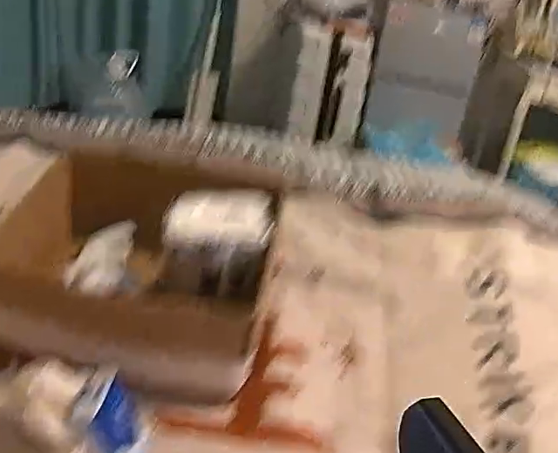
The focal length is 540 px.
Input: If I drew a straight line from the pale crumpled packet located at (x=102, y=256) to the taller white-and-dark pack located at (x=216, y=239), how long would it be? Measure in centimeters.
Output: Around 11.9cm.
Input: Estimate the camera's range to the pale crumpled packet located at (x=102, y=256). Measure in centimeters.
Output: Approximately 46.0cm.
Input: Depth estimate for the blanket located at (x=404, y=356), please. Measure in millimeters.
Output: 488mm, roughly.
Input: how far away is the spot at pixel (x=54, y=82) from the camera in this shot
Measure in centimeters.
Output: The spot at pixel (x=54, y=82) sits about 226.1cm away.
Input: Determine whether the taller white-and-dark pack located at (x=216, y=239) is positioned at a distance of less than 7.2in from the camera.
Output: no
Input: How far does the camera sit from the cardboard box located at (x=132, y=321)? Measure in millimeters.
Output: Around 362mm.
